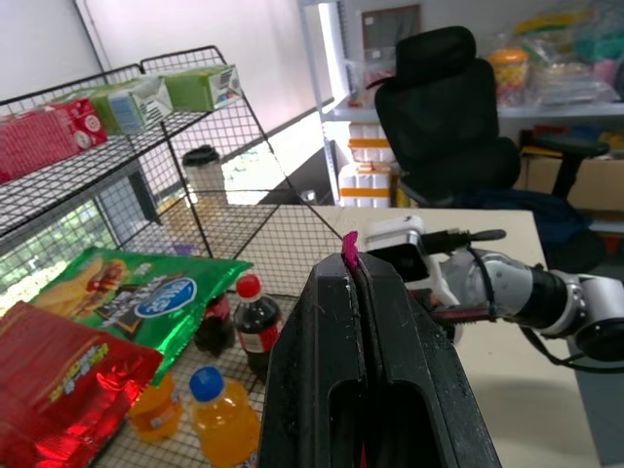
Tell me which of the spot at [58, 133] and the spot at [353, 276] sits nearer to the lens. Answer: spot at [353, 276]
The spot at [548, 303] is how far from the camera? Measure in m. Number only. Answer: 0.353
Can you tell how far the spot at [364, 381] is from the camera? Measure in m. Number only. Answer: 0.060
